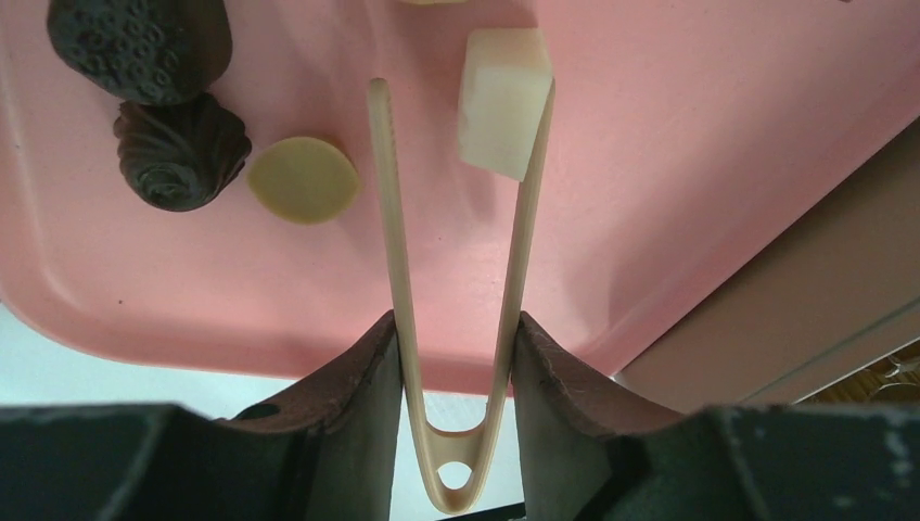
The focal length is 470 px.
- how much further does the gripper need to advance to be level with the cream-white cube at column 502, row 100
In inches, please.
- 0.3in
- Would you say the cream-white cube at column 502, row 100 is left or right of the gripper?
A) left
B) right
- B)
